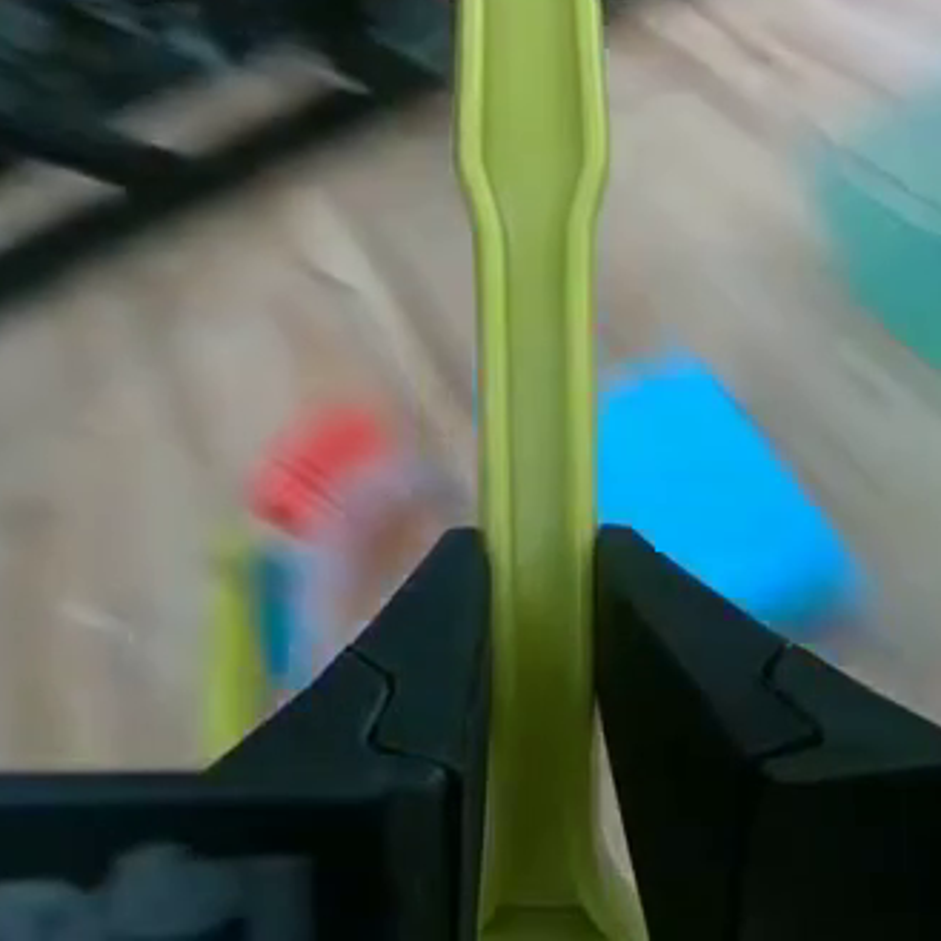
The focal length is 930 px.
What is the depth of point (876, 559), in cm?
31.3
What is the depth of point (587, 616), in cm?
10.2
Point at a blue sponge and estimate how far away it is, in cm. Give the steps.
Location: (696, 484)
Endpoints: (607, 386), (803, 622)
Span in pixels = √((803 − 607)² + (622 − 386)²) = 307 px
Physical span ≈ 10.4 cm
Depth = focal length × physical span ÷ span in pixels = 930 × 10.4 ÷ 307 = 31.5 cm
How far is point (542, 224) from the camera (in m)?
0.114
